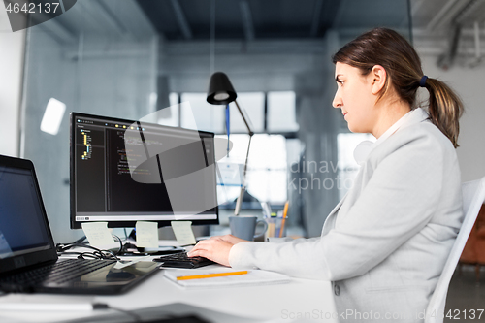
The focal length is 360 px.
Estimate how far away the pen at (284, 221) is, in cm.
138.0
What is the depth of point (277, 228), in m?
1.396
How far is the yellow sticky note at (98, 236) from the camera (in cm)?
100.1
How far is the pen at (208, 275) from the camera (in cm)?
65.4
